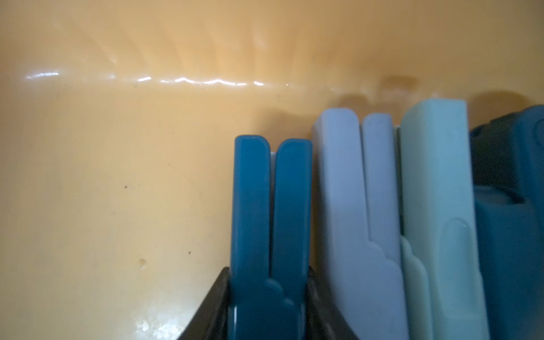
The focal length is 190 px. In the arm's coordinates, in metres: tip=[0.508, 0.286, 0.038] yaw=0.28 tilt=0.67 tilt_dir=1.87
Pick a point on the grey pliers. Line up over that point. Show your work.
Grey pliers: at (356, 191)
Spot straight below the gripper: (269, 277)
Gap right in the picture ≈ 0.037 m
Gap up in the picture ≈ 0.038 m
Picture right, in the arm's axes = (cos(yaw), sin(yaw)) = (cos(0.28), sin(0.28)) = (0.961, 0.276)
Picture up, in the arm's axes = (-sin(yaw), cos(yaw)) = (-0.276, 0.961)
Move = gap right × picture right + gap up × picture up = 0.037 × (0.961, 0.276) + 0.038 × (-0.276, 0.961) = (0.025, 0.047) m
New position = tip + move = (0.508, 0.286) + (0.025, 0.047) = (0.533, 0.333) m
Distance to move = √(0.025² + 0.047²) = 0.053 m
Lined up before moving (within 0.02 m)? 0.053 ≥ 0.02, so no
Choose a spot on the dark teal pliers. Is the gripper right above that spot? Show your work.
Dark teal pliers: at (271, 206)
Spot straight below the gripper: (269, 277)
Gap right in the picture ≈ 0.001 m
Gap up in the picture ≈ 0.032 m
Picture right, in the arm's axes = (cos(yaw), sin(yaw)) = (cos(0.28), sin(0.28)) = (0.961, 0.276)
Picture up, in the arm's axes = (-sin(yaw), cos(yaw)) = (-0.276, 0.961)
Move = gap right × picture right + gap up × picture up = 0.001 × (0.961, 0.276) + 0.032 × (-0.276, 0.961) = (-0.008, 0.031) m
New position = tip + move = (0.508, 0.286) + (-0.008, 0.031) = (0.500, 0.317) m
Distance to move = √((-0.008)² + 0.031²) = 0.032 m
Lined up (within 0.02 m)? 0.032 ≥ 0.02, so no
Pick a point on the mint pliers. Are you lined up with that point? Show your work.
Mint pliers: at (435, 191)
Spot straight below the gripper: (269, 277)
Gap right in the picture ≈ 0.067 m
Gap up in the picture ≈ 0.039 m
Picture right, in the arm's axes = (cos(yaw), sin(yaw)) = (cos(0.28), sin(0.28)) = (0.961, 0.276)
Picture up, in the arm's axes = (-sin(yaw), cos(yaw)) = (-0.276, 0.961)
Move = gap right × picture right + gap up × picture up = 0.067 × (0.961, 0.276) + 0.039 × (-0.276, 0.961) = (0.054, 0.056) m
New position = tip + move = (0.508, 0.286) + (0.054, 0.056) = (0.562, 0.342) m
Distance to move = √(0.054² + 0.056²) = 0.078 m
Lined up (within 0.02 m)? 0.078 ≥ 0.02, so no
